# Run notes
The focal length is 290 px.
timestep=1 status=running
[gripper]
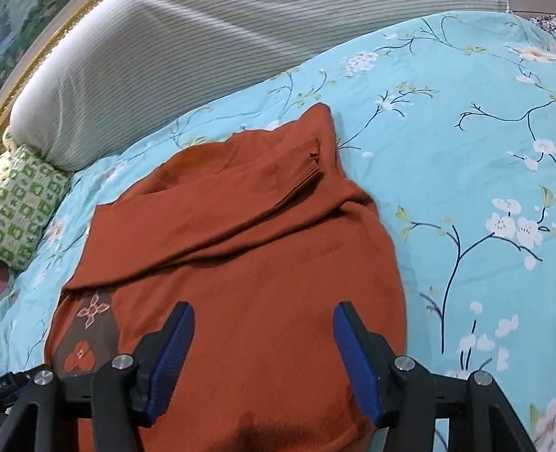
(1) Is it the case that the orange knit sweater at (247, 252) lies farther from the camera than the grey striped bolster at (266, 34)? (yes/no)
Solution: No.
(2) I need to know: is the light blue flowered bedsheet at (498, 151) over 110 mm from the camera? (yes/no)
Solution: Yes.
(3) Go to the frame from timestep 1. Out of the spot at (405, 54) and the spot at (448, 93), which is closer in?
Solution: The spot at (448, 93).
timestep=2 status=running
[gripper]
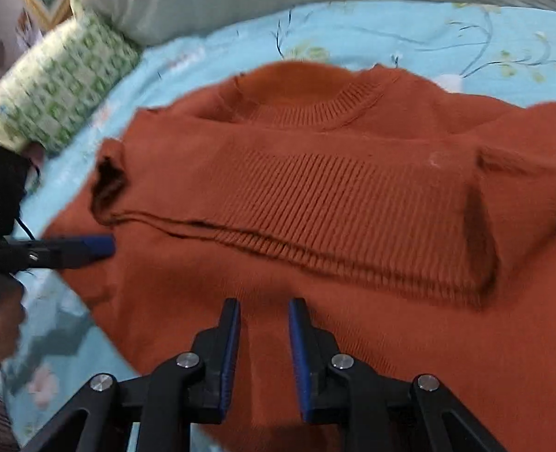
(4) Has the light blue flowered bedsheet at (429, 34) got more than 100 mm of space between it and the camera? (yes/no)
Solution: Yes.
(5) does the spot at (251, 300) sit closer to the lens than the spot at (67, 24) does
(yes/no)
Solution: Yes.
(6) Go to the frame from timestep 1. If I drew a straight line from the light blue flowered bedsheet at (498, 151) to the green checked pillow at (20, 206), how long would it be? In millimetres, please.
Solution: 1021 mm.
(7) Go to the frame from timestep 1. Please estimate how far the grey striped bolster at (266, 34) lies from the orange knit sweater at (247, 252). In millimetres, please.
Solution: 499 mm.
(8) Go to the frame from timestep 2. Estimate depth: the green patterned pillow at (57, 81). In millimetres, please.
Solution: 454 mm.
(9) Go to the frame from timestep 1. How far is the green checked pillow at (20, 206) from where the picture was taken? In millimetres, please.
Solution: 563 mm.
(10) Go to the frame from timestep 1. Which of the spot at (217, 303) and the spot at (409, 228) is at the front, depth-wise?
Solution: The spot at (409, 228).
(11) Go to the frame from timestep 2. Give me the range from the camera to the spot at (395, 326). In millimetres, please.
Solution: 111 mm.
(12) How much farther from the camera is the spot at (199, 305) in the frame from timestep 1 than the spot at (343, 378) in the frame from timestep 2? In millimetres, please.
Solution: 203 mm.
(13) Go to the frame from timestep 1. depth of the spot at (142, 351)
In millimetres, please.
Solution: 79 mm.
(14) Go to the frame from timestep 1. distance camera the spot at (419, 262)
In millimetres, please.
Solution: 197 mm.
